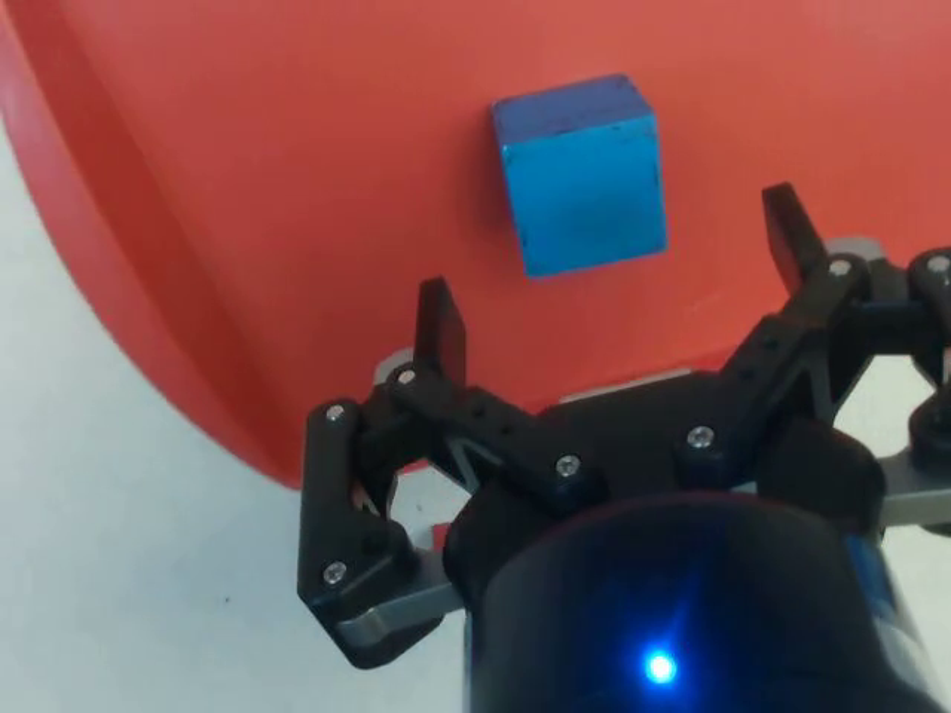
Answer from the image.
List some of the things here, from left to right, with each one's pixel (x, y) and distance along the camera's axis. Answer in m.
- red plastic tray: [254, 198], 0.345 m
- blue cube: [581, 161], 0.291 m

